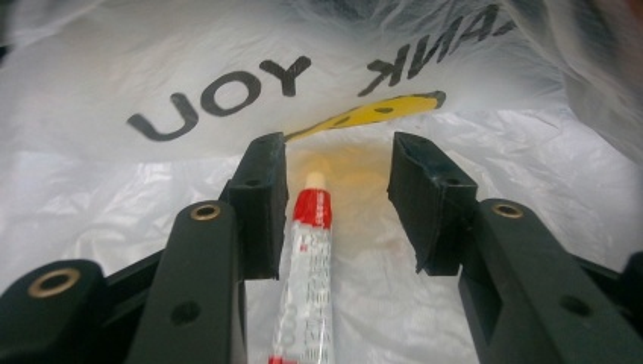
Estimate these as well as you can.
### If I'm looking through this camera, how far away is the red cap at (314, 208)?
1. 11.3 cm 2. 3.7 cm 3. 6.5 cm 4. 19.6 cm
4

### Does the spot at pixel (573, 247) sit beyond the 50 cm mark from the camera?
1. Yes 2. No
2

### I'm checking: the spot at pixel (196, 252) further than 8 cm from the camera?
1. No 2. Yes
1

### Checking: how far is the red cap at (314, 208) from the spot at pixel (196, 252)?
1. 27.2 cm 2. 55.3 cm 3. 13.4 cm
3

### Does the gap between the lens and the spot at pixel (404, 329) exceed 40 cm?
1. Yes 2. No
2

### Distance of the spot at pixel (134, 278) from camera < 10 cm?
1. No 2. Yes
2

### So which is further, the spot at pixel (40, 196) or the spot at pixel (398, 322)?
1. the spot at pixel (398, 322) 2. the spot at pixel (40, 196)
2

